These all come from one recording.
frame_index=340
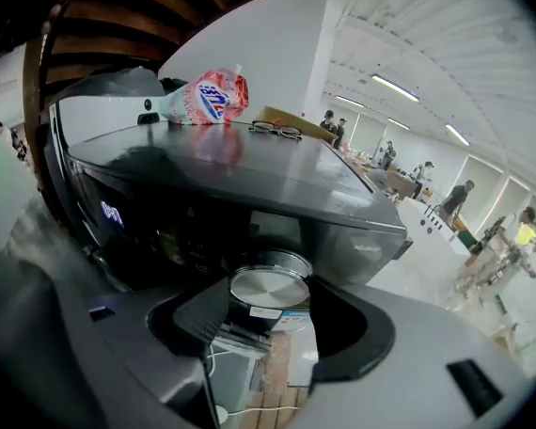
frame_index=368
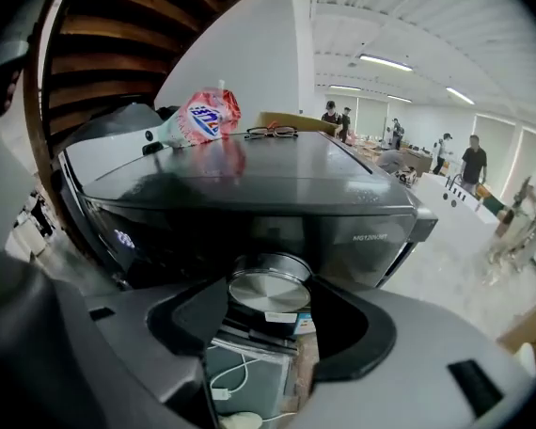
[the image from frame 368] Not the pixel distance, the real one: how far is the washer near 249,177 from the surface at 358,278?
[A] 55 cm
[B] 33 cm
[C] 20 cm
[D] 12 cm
D
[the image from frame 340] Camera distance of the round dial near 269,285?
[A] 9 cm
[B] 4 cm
A
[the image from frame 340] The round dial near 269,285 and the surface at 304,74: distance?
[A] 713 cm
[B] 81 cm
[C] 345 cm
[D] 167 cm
D
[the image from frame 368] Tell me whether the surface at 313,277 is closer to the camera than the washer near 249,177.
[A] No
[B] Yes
B
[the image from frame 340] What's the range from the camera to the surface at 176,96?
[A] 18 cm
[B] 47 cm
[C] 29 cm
C
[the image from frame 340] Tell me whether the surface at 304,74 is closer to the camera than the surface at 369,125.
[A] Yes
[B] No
A
